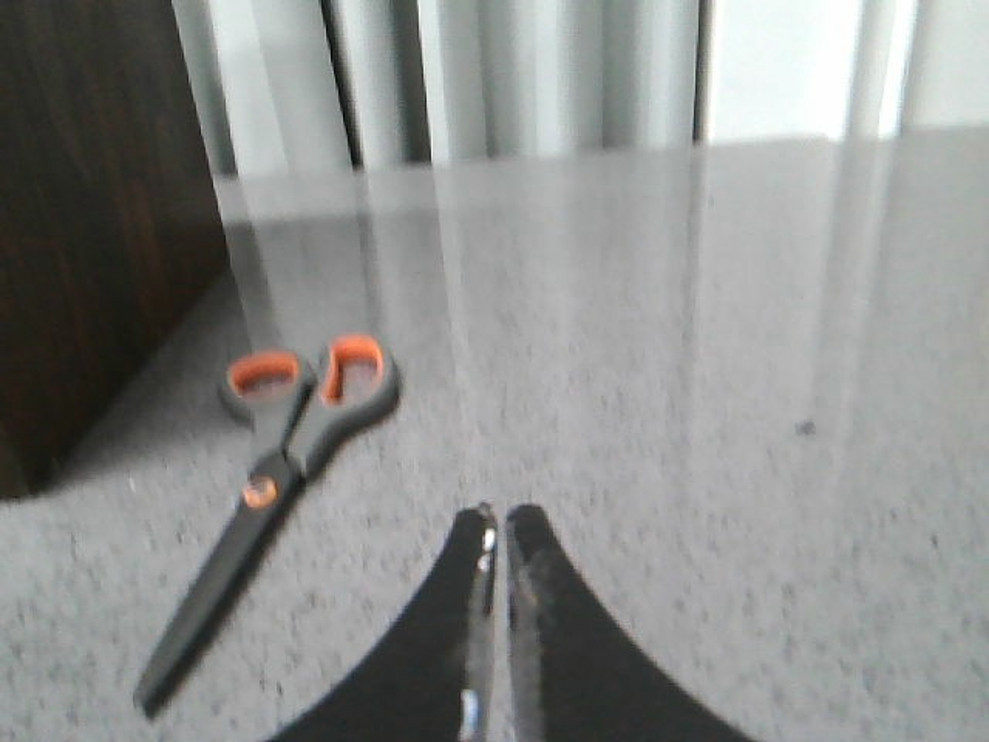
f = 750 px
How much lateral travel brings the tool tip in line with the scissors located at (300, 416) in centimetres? Left 8.0 cm.
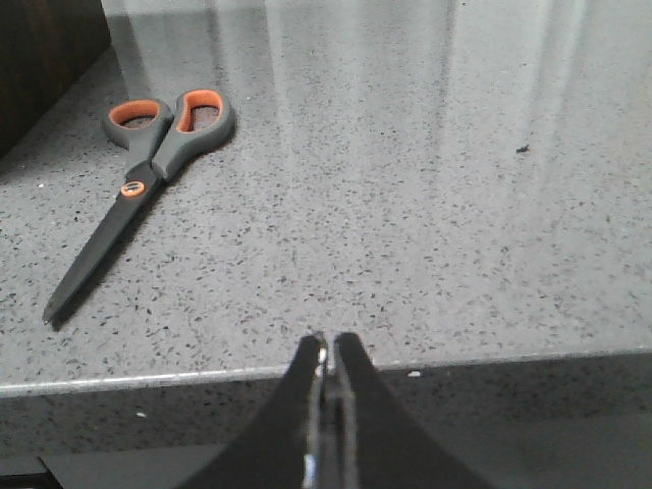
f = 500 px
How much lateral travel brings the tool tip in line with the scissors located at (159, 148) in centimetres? Left 9.3 cm.
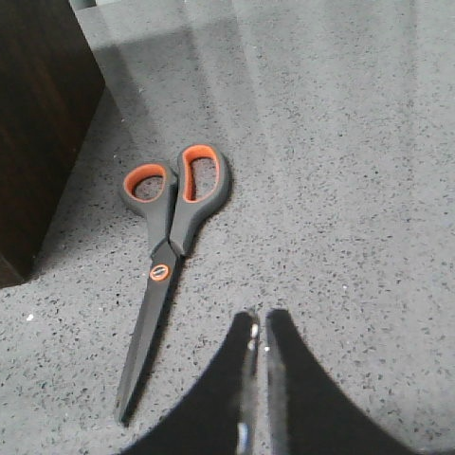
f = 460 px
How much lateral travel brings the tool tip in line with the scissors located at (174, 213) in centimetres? Left 5.3 cm.
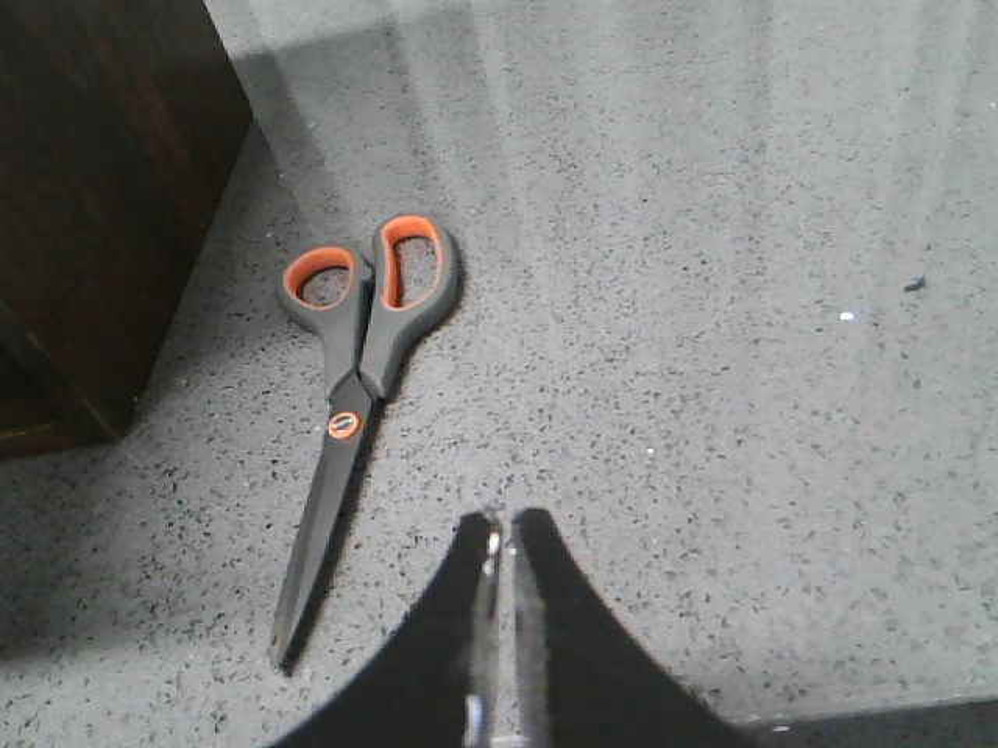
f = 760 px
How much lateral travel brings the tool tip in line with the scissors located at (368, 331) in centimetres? Left 5.0 cm.
